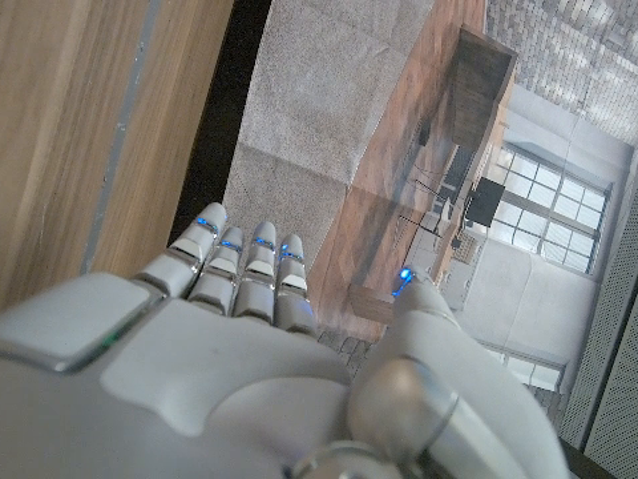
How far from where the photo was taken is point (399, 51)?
50.1 centimetres

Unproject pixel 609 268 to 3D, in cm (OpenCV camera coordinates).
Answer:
(60.7, 5.6, 63.7)

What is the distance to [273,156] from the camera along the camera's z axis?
46.9 centimetres

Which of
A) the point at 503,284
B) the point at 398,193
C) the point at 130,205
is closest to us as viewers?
the point at 130,205

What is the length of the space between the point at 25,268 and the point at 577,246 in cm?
83.2

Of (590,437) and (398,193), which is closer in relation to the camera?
(398,193)

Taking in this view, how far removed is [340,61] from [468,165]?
0.282 metres

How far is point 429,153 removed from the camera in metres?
0.529

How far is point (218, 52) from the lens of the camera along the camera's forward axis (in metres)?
0.468

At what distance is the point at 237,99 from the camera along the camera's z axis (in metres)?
0.482

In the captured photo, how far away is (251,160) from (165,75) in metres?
0.176

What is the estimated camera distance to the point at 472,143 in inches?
21.44

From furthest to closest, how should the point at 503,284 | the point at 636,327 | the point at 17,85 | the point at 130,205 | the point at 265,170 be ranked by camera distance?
the point at 636,327
the point at 503,284
the point at 265,170
the point at 130,205
the point at 17,85

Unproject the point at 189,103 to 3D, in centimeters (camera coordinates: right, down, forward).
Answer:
(-17.8, -17.2, 40.1)

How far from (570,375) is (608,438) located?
2.515 ft

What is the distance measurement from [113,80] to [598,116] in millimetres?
801

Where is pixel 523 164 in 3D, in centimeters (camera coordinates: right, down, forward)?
(38.2, -13.0, 57.1)

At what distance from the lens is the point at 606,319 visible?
3.820 feet

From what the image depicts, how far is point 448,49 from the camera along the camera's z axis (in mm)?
520

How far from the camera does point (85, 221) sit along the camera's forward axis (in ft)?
0.755

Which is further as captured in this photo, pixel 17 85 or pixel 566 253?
pixel 566 253

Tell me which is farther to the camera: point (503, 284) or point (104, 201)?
point (503, 284)

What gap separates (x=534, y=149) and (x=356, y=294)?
0.423 meters
